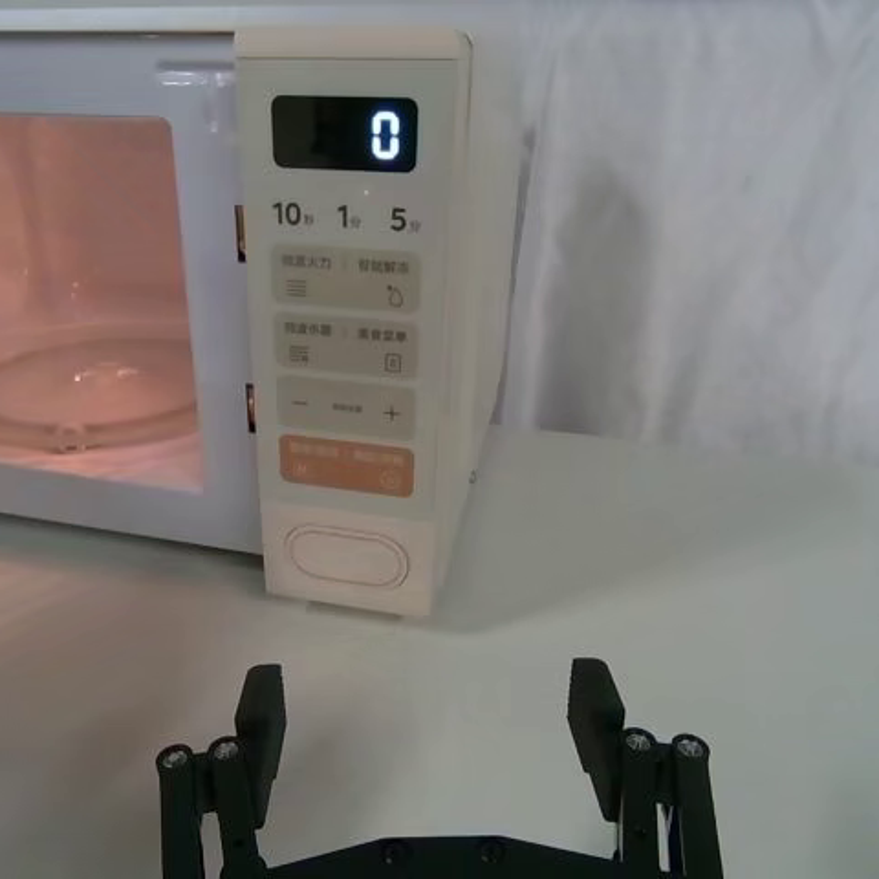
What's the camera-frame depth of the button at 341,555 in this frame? 32.6 centimeters.
